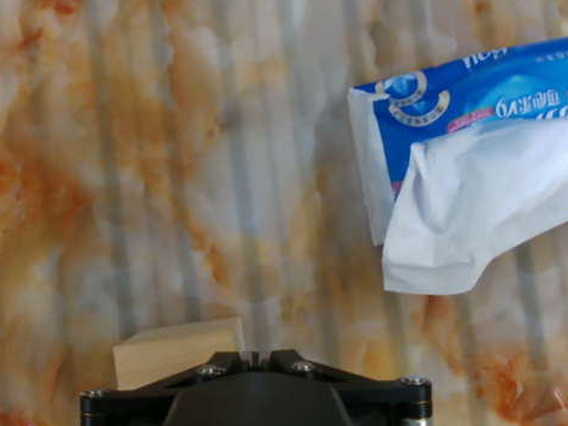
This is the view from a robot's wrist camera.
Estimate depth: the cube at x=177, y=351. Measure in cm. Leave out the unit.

25.7

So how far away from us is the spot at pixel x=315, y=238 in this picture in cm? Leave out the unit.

33.2

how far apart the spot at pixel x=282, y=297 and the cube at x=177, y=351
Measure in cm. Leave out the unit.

8.9

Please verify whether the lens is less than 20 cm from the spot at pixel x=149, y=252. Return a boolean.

False

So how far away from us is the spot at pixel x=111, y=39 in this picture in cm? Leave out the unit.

34.0

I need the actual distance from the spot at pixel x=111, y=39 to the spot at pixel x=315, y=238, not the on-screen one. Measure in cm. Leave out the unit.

17.9

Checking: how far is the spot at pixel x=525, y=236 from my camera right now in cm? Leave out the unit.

29.5

